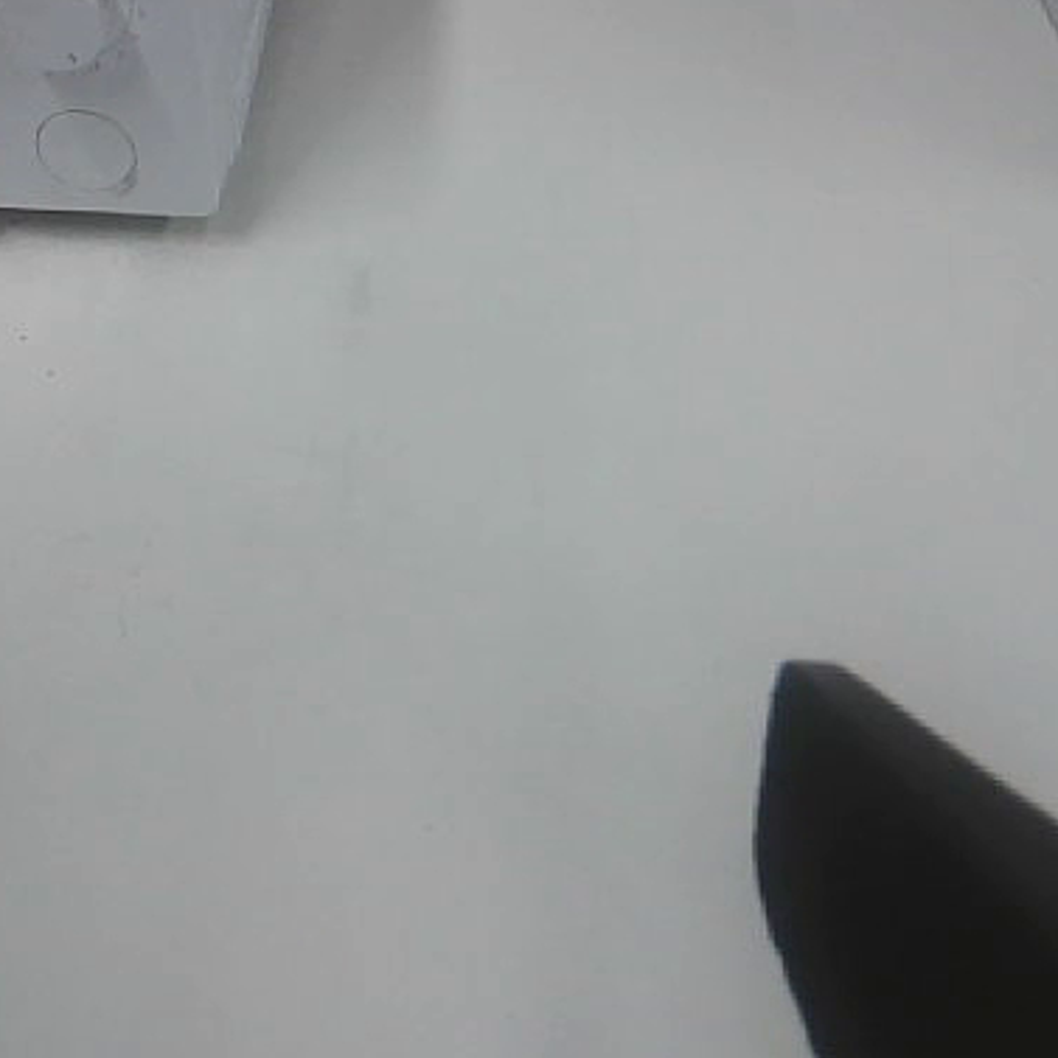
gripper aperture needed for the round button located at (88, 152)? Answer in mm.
Close to 33 mm.
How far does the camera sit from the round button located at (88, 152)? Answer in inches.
About 19.6 in.
